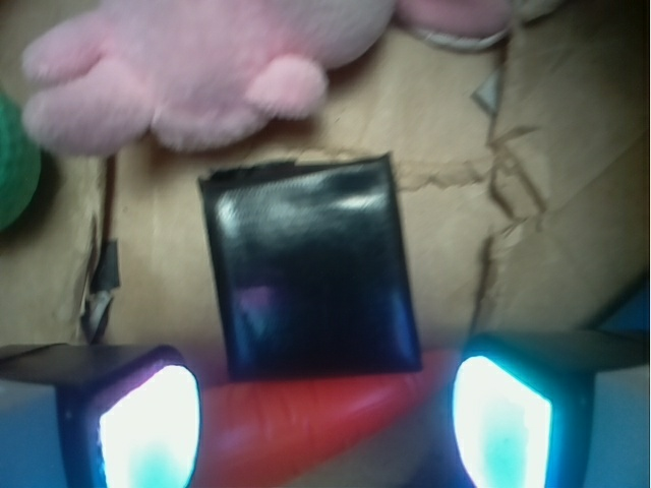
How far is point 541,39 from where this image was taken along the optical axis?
0.264 ft

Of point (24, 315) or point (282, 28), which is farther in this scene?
point (24, 315)

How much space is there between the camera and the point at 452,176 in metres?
0.084

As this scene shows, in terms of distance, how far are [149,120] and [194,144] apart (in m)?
0.010

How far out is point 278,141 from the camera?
83mm

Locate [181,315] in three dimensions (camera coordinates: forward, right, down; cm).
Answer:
(8.5, -3.3, 1.7)

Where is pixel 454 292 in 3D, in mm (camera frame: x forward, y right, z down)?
(84, 37, 11)

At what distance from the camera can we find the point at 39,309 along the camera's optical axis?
0.084 metres

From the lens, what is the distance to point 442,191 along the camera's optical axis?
3.30 inches

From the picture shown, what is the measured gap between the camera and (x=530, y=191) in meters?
0.083

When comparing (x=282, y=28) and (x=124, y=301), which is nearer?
(x=282, y=28)

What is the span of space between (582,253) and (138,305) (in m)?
0.117

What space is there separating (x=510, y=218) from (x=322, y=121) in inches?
2.10

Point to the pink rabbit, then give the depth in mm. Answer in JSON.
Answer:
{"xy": [204, 61], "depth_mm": 60}

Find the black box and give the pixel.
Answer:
(310, 268)

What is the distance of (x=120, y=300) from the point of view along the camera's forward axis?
85 millimetres

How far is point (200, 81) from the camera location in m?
0.062

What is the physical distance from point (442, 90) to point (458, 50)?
12 mm
